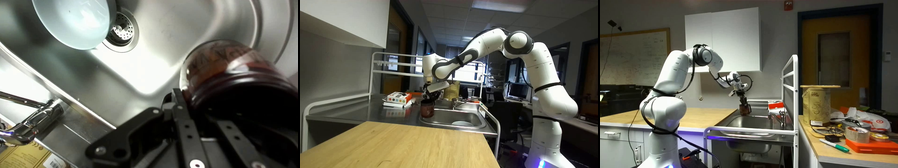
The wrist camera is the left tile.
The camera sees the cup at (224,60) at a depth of 0.133 metres.
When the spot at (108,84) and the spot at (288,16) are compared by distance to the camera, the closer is the spot at (288,16).
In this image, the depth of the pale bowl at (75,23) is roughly 0.442 metres.
